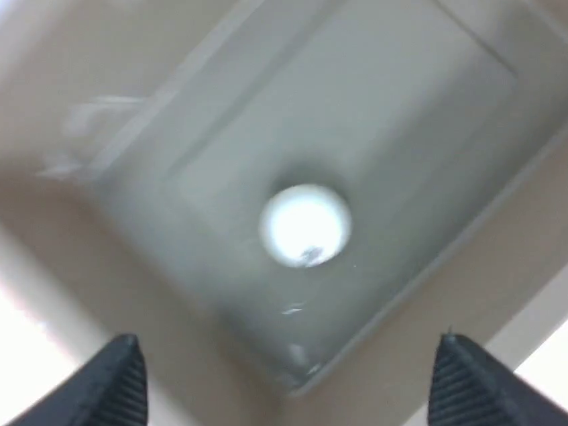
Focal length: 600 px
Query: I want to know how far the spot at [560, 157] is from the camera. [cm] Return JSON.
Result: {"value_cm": 29.9}
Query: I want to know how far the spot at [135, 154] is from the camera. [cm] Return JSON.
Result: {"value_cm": 31.9}
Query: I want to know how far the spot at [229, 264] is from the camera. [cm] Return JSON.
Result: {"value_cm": 31.5}
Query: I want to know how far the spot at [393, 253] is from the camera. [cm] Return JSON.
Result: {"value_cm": 31.2}
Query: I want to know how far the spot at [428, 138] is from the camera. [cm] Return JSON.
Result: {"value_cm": 31.4}
